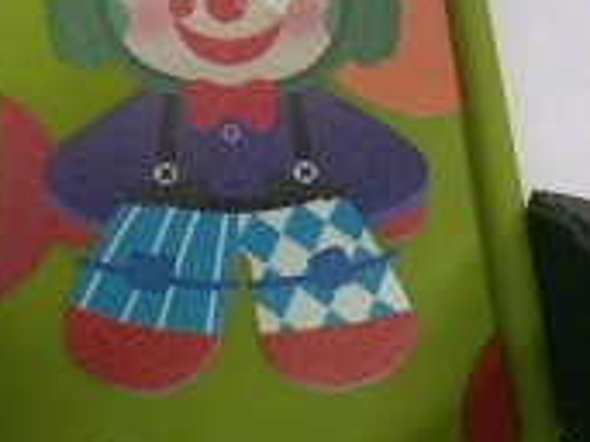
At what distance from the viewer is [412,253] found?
9.1 centimetres

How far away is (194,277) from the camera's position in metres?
0.084

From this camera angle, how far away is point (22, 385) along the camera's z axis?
0.077 meters

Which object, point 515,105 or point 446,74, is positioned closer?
point 446,74

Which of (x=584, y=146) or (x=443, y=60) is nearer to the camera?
(x=443, y=60)

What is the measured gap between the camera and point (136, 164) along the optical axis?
0.087 meters

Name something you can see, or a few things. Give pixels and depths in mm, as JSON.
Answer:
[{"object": "phone", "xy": [225, 139], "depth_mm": 90}]

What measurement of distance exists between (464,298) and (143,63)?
47 mm

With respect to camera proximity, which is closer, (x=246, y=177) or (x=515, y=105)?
(x=246, y=177)

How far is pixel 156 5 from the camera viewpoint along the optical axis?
0.310 ft

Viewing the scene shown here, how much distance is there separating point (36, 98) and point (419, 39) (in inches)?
1.94

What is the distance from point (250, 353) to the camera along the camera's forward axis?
0.083 metres

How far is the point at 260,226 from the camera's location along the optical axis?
88 mm

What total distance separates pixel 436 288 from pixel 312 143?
22 mm

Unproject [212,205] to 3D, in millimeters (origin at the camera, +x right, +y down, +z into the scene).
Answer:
(-10, -2, 87)

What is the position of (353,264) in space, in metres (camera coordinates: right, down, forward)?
(0.006, 0.005, 0.089)

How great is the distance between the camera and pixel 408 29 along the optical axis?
0.100 m

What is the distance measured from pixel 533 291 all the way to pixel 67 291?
53 mm
